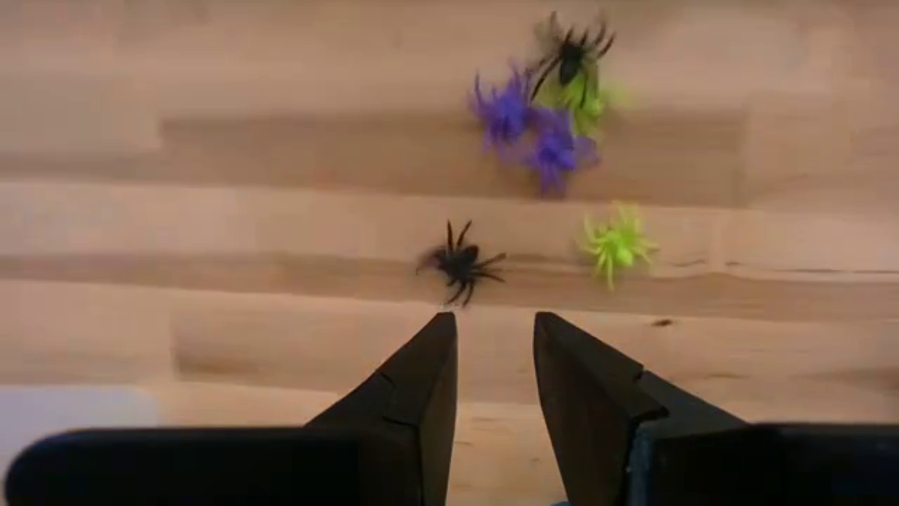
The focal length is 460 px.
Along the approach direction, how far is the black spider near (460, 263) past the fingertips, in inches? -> 3
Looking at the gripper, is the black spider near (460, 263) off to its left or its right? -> left
